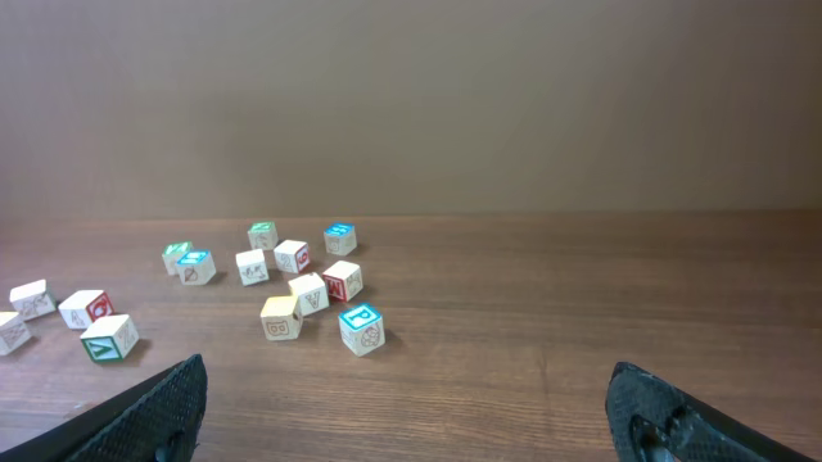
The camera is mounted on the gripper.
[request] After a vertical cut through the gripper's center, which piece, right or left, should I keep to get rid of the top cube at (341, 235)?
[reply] Right.
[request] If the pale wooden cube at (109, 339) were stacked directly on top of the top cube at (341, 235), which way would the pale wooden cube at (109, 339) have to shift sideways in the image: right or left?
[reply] Right.
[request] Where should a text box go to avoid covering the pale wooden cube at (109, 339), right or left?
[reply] Right.
